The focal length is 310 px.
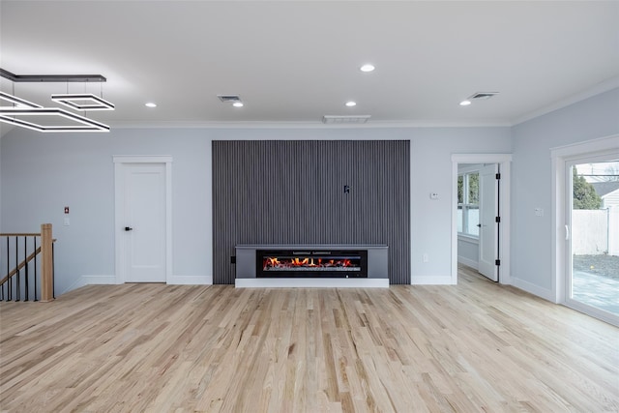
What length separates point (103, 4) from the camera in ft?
6.95

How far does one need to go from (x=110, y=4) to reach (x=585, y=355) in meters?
4.75

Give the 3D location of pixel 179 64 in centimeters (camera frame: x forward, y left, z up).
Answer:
(308, 128, 140)

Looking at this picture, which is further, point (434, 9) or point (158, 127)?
point (158, 127)

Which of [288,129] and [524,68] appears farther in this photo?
[288,129]

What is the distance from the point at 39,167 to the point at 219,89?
4.00 m

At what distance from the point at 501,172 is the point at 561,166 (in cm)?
111

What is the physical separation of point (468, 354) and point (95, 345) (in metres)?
3.54

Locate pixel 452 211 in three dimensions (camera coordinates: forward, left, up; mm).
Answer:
(5371, -2449, -83)

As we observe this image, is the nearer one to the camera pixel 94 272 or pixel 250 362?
pixel 250 362

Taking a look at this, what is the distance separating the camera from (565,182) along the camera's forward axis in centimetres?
431

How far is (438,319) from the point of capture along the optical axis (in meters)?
3.71

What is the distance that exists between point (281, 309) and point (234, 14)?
3.29 metres

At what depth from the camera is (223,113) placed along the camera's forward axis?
15.8ft

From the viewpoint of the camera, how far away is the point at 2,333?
131 inches

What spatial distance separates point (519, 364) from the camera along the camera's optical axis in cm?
268

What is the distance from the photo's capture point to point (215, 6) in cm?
215

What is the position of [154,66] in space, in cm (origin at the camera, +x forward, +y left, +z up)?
(312, 155, 140)

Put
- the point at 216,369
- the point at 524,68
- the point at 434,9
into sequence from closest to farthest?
1. the point at 434,9
2. the point at 216,369
3. the point at 524,68

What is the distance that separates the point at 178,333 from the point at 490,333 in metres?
3.33

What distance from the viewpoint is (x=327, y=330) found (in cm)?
338

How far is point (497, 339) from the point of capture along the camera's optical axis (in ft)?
10.4

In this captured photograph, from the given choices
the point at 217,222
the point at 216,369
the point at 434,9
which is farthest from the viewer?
the point at 217,222
